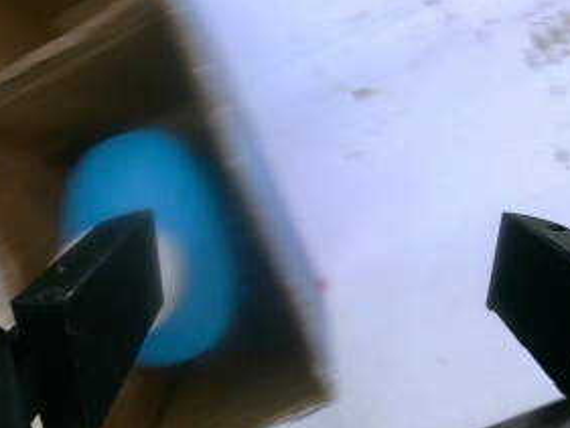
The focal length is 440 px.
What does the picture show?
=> A blurry blue object with a pale patch sits in an open cardboard box on a white, marked surface, with two black gripper fingers in view.
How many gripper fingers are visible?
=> There are two gripper fingers.
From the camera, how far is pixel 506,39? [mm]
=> 294 millimetres.
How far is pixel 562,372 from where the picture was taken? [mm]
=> 80 millimetres.
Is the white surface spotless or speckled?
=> Speckled
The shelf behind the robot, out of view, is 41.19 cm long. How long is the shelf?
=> 41.19 cm
